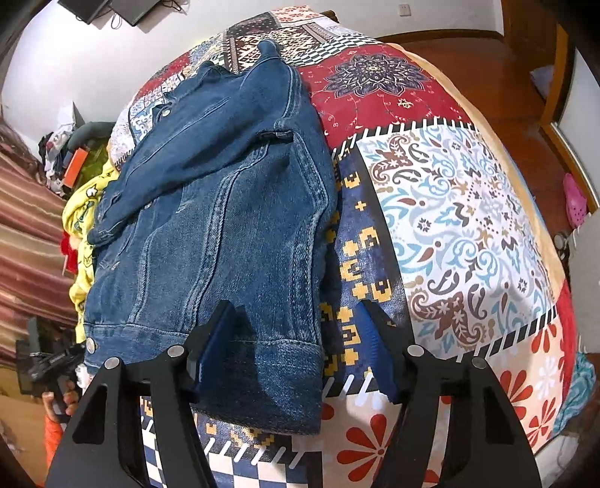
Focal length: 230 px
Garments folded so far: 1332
**Question:** The point at 126,149 is how far from the camera?
**Answer:** The distance between the lens and the point at 126,149 is 52.1 centimeters.

**Question:** Which is closer to the camera if you compare the point at 155,85 and the point at 401,142?
**Answer:** For the point at 155,85 versus the point at 401,142, closer to the camera is the point at 401,142.

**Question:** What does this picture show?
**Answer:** A two-fingered black gripper is held over a folded blue denim garment lying on a bed with a colourful patchwork-print cover.

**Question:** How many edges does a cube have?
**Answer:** 12 edges

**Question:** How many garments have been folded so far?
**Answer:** 1332 garments

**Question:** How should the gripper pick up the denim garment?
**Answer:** Pinch a thick edge or seam of the denim firmly and lift slowly so it stays folded.

**Question:** How far away from the viewer does the point at 238,56 sit?
**Answer:** The point at 238,56 has a depth from the camera of 36.8 centimeters.

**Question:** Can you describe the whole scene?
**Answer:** A blue denim garment lies on a bed covered in a bright patchwork print, with black gripper fingers in the foreground. To the left are a striped curtain, a yellow cloth and a pile of assorted things, and part of another gripper with a hand is visible at the lower left. A reddish-brown floor and a doorway can be seen at the upper right.

**Question:** Tell me the distance from the viewpoint to the patchwork-print bedspread seen at 450,210.
**Answer:** The patchwork-print bedspread seen at 450,210 appears at a camera distance of 10.9 centimeters.

